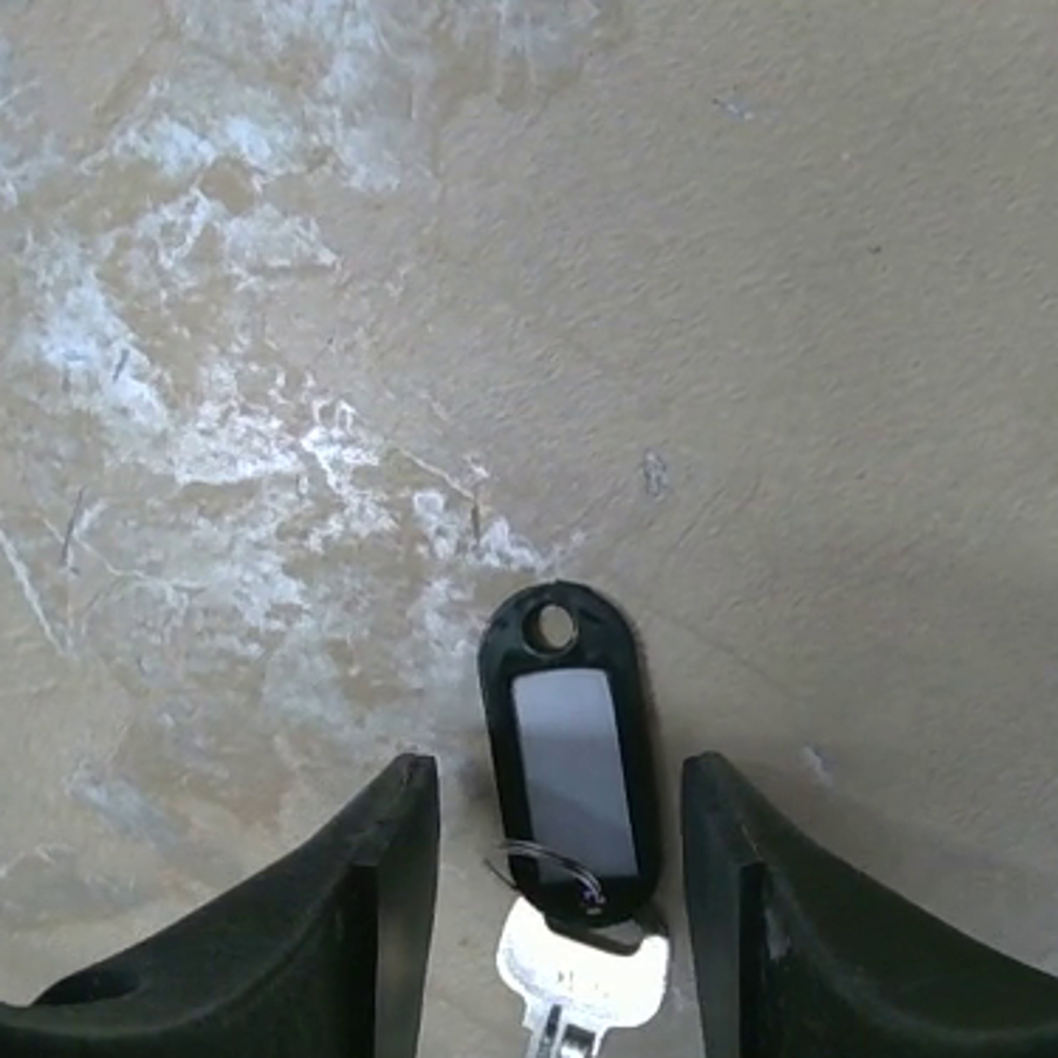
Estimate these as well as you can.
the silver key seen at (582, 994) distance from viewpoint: 16.3 centimetres
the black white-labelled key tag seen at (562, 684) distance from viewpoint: 15.3 centimetres
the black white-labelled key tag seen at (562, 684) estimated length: 4.9 centimetres
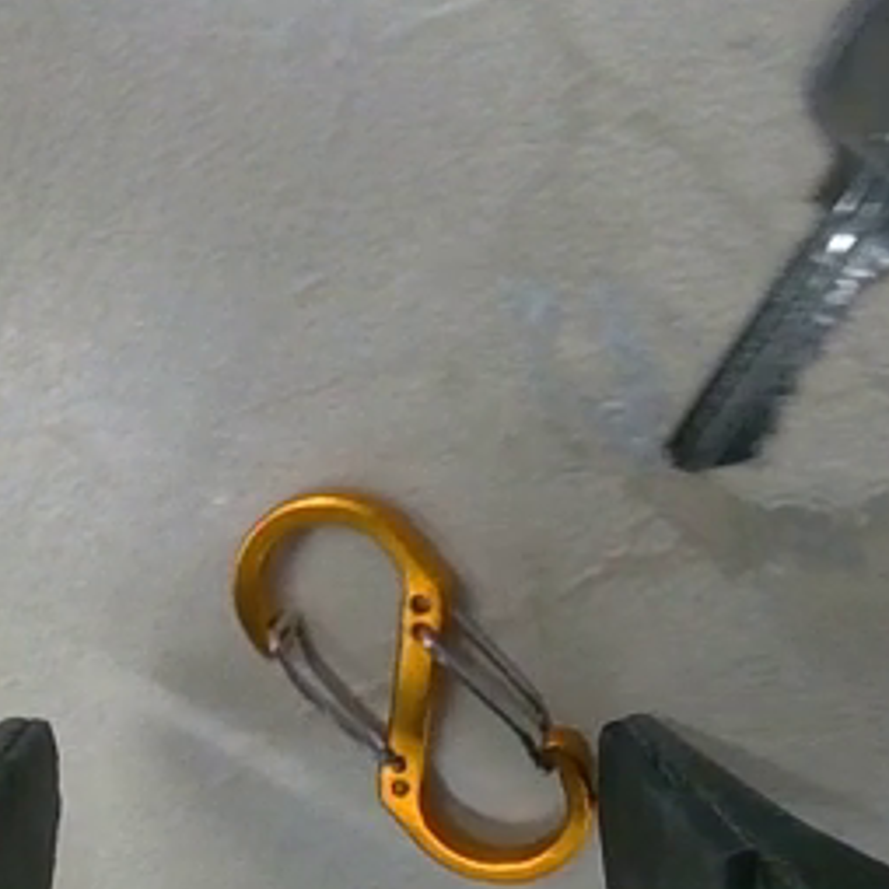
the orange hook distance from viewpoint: 15.2 centimetres
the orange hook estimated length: 5.2 centimetres
